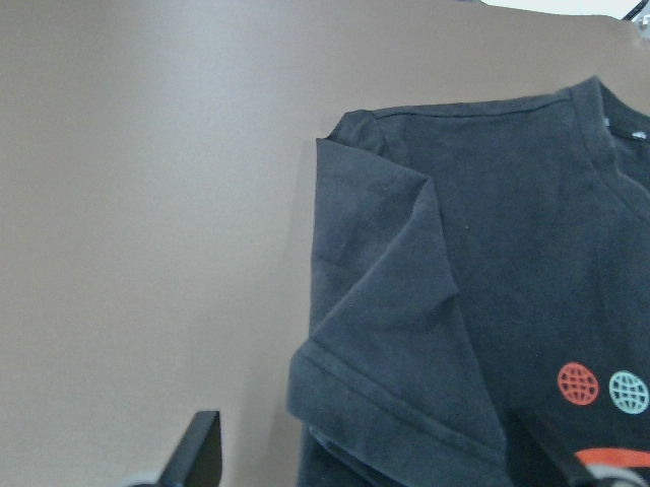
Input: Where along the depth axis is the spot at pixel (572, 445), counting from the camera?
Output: 22.9 centimeters.
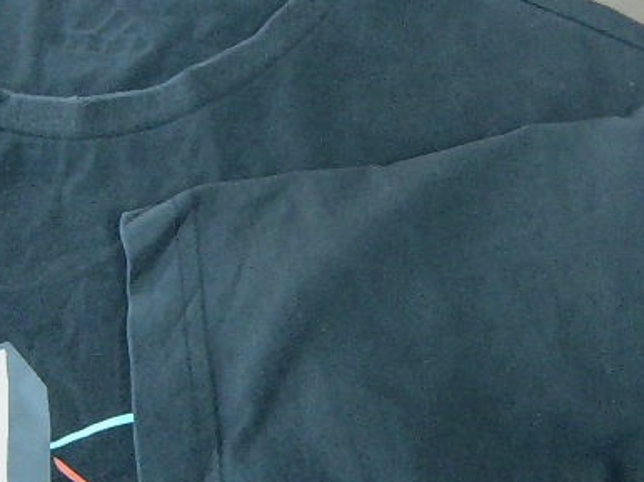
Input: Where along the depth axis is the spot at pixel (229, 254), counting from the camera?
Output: 24.6 centimeters.
